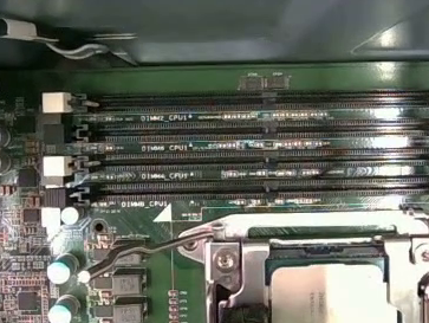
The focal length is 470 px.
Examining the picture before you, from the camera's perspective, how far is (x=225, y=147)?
6.55 inches

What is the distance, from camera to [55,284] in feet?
0.557

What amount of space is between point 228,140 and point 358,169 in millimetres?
47

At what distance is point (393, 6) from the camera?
0.105m

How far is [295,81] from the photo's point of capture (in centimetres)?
16.5

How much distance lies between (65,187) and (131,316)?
50 millimetres

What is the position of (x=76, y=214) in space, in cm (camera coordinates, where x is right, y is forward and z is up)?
(-4.7, 16.1, -1.8)

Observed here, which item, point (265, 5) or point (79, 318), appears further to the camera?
point (79, 318)

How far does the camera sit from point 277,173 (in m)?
0.167

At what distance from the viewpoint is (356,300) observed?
163 millimetres

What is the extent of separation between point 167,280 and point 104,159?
0.049m

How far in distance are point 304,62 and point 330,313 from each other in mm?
88

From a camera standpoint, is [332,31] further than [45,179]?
No

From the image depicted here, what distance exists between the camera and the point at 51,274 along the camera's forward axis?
16.2cm

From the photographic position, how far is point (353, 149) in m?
0.166

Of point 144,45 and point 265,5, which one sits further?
point 144,45

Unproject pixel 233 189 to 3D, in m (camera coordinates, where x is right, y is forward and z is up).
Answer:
(0.007, 0.168, -0.010)
